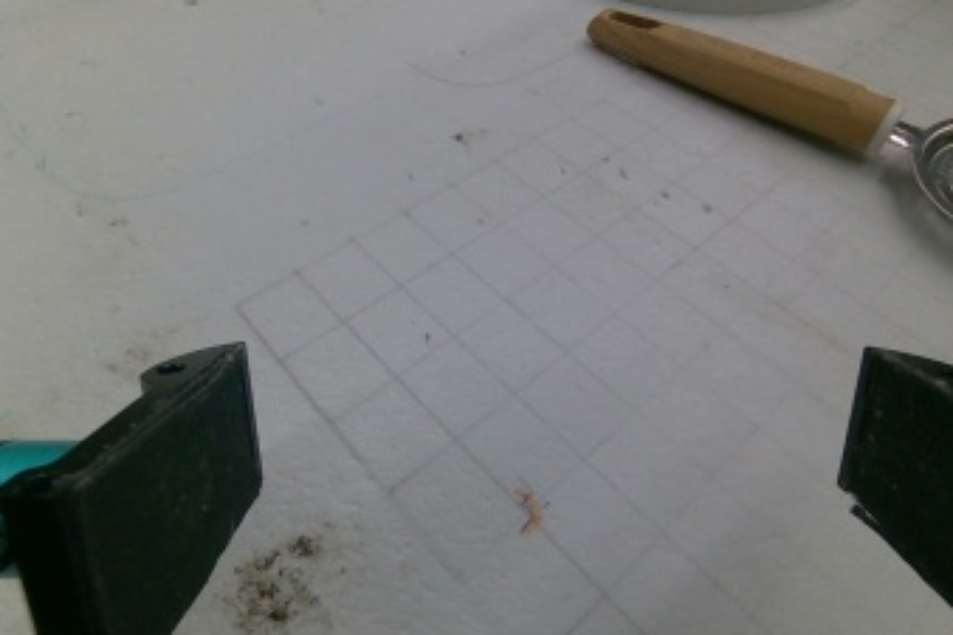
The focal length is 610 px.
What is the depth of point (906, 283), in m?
0.185
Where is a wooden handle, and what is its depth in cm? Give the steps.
Pixel: (821, 103)
Opposite edges: (732, 100), (751, 50)
Size in pixels = √((751 − 732)² + (100 − 50)²) = 53 px
Real size ≈ 1.9 cm
Distance = focal length × real size ÷ size in pixels = 610 × 1.9 ÷ 53 = 21.9 cm
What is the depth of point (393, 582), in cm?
12.8
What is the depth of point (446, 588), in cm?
12.8
